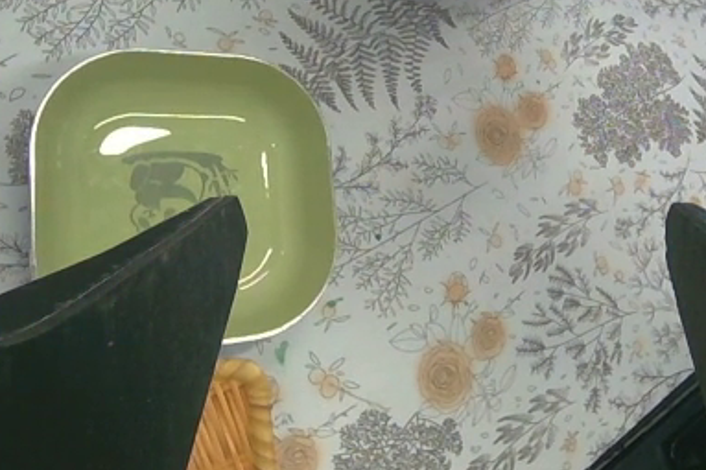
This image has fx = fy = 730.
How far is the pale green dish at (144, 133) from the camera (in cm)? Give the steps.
Real size ~ 14.2 cm
Edges: (32, 196), (332, 196)
Apparent size = 332 - 32 = 300 px
Distance = focal length * real size / apparent size = 730 * 14.2 / 300 = 34.6 cm
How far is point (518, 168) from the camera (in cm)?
53.1
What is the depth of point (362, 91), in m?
0.474
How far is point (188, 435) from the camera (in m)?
0.122
